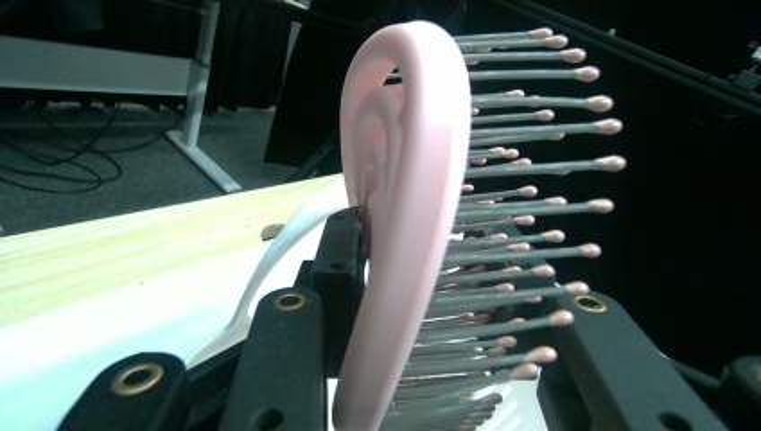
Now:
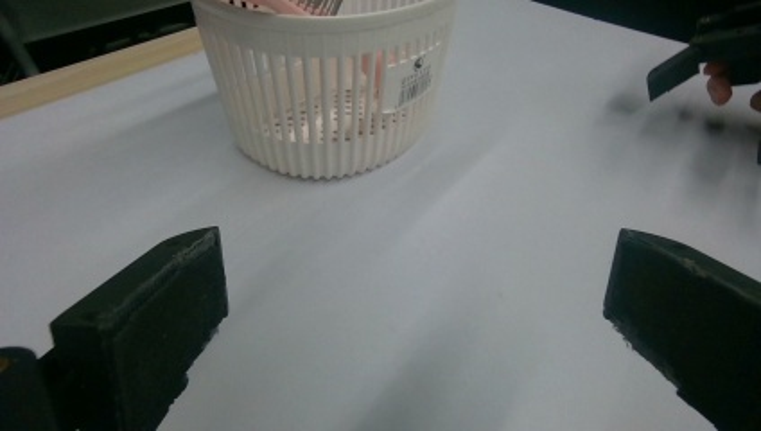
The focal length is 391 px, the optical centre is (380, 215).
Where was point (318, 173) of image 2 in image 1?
out of view
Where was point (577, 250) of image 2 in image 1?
out of view
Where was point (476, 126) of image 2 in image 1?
out of view
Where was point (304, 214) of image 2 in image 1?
out of view
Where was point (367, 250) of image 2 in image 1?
out of view
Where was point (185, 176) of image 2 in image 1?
out of view
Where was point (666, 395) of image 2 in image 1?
out of view
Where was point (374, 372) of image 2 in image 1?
out of view
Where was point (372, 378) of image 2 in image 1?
out of view
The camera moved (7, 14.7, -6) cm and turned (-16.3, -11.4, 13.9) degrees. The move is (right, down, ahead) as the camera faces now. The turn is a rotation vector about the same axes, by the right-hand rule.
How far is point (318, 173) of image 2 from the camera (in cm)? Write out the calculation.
Same point in image 1: out of view, so can't triangulate
Depth by eye ~ 24.1 cm
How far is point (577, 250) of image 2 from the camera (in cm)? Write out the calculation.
Same point in image 1: out of view, so can't triangulate
Depth by eye ~ 22.6 cm
